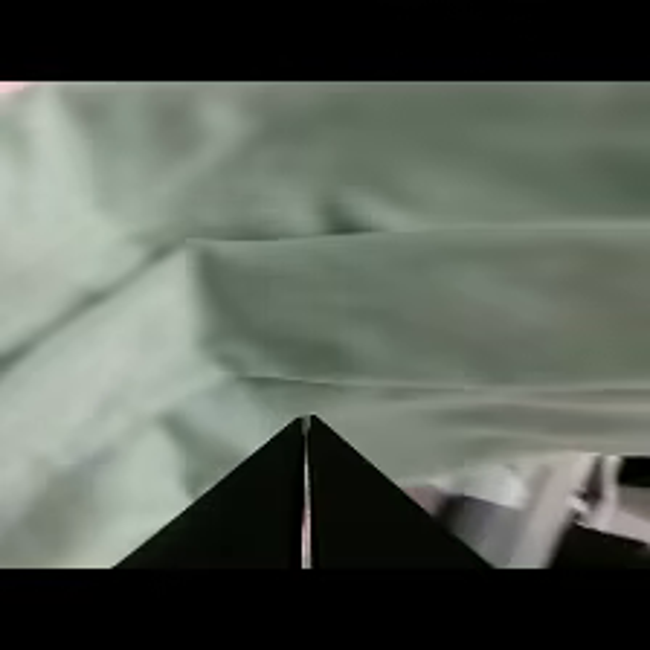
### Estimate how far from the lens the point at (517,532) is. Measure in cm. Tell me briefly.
Measured from the camera, the point at (517,532) is 59.4cm away.

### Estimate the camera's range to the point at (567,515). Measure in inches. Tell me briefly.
The point at (567,515) is at a depth of 24.3in.

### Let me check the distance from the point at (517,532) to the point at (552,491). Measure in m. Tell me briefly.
The distance separating the point at (517,532) and the point at (552,491) is roughly 0.057m.

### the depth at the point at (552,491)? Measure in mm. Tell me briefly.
From the viewpoint of this photo, the point at (552,491) is 623mm away.

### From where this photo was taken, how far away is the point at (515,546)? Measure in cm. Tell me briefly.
The point at (515,546) lies at roughly 58.7cm from the camera.

